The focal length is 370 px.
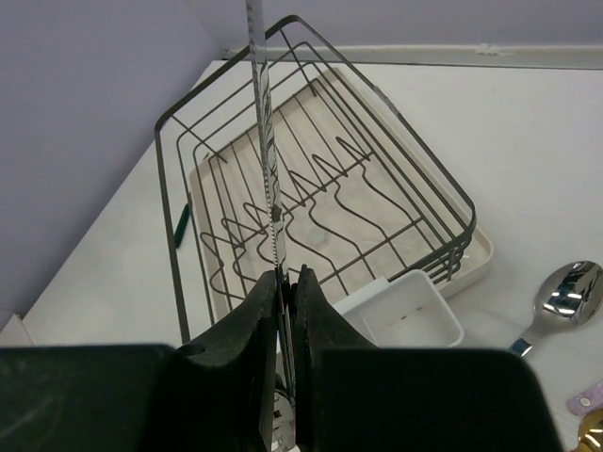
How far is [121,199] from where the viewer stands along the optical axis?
0.763 meters

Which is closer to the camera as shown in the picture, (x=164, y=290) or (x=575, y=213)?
(x=575, y=213)

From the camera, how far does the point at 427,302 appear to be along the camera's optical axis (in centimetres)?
23.9

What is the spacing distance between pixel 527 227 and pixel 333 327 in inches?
13.32

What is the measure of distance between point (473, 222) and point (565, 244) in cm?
15.7

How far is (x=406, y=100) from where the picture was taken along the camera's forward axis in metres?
0.501

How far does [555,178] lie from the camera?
36.1 cm

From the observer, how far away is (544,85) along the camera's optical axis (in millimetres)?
414

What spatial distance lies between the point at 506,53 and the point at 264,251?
0.401 m

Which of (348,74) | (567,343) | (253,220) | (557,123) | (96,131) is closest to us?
(567,343)

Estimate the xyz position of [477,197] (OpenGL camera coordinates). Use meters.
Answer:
(0.184, 0.033, -0.391)

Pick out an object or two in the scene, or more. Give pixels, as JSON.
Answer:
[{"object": "knife", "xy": [267, 141]}]

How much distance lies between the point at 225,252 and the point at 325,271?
169mm

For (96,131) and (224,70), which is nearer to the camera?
(224,70)

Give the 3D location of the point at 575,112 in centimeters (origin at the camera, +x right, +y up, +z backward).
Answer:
(28.2, 12.1, -38.2)

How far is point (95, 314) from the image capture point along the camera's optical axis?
621 millimetres

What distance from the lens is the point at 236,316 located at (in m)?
0.095

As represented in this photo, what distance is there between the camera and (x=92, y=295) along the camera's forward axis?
653 millimetres
